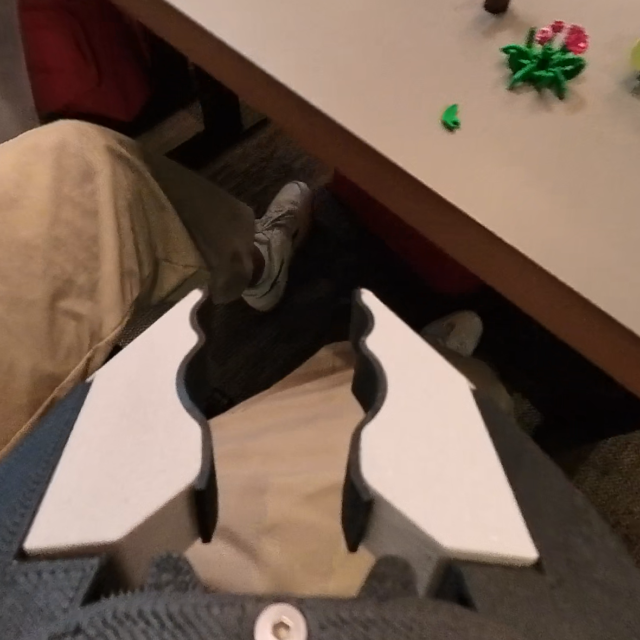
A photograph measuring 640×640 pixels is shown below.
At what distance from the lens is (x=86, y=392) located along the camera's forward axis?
0.086 m

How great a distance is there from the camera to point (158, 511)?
0.064 meters

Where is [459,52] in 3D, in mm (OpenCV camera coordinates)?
(82, -162, 279)

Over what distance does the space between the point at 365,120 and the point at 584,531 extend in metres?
0.228

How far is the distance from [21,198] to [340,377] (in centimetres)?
29.4

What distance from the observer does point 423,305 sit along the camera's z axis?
0.971m

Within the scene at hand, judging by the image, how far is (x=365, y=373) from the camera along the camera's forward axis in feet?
0.347

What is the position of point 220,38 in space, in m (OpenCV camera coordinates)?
(-0.063, -0.173, 0.269)

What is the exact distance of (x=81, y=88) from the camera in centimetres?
100.9

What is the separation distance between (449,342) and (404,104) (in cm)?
71.0

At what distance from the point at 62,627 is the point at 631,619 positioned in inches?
2.73

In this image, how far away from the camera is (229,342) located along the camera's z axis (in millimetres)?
899

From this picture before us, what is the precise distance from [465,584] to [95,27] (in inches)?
47.24

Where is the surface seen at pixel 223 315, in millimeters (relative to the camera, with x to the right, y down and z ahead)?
(-215, -8, 929)

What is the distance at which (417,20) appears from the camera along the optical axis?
0.290 m

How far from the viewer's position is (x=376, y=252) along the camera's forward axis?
102.1 centimetres

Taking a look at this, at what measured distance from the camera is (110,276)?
0.366 metres
